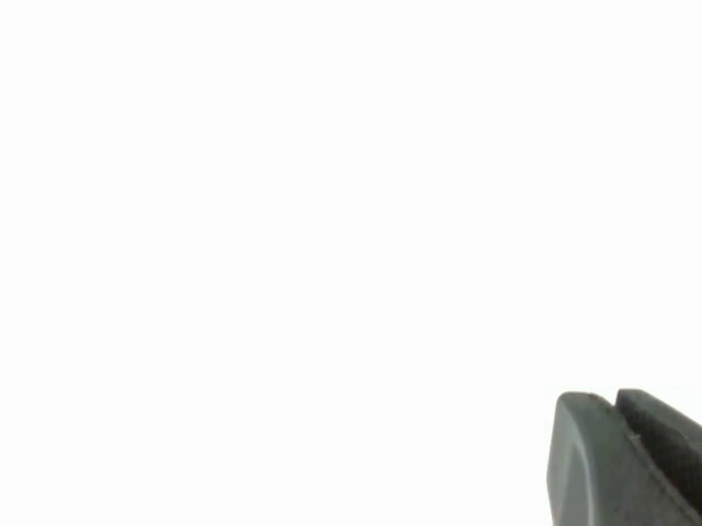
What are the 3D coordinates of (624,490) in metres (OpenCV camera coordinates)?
(0.032, 0.026, 0.080)

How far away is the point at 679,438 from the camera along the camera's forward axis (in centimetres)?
9.4

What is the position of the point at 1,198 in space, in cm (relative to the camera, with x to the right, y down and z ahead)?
(-27.0, -5.4, 51.7)

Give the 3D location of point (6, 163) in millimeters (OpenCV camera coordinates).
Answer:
(-265, -81, 514)

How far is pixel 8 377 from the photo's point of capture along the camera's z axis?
21.04 inches

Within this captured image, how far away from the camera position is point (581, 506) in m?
0.098

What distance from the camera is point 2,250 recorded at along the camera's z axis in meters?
0.522

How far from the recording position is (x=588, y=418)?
101mm

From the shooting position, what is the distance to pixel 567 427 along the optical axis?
0.350ft

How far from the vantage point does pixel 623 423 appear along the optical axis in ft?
0.326

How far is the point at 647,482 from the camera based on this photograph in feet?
0.269

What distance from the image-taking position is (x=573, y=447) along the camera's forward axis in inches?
4.05
